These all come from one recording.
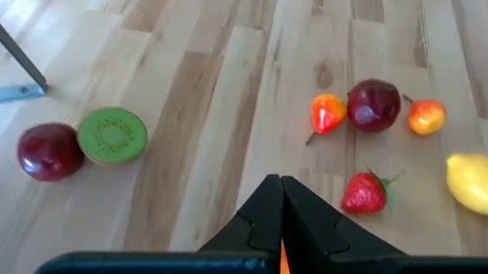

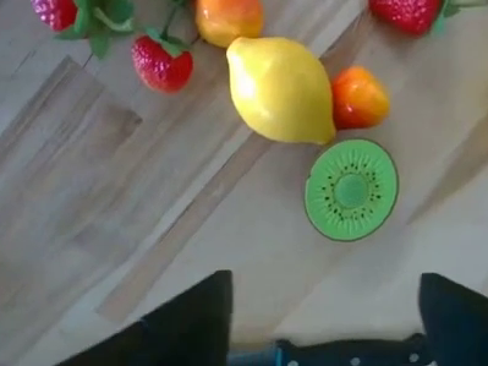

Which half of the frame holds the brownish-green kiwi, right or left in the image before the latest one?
left
